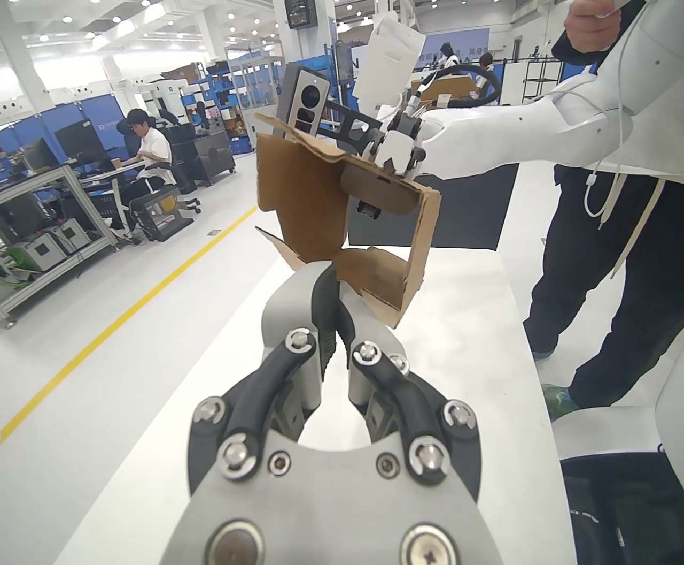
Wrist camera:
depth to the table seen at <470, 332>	46 cm.
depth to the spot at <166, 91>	354 cm.
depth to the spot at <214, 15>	510 cm.
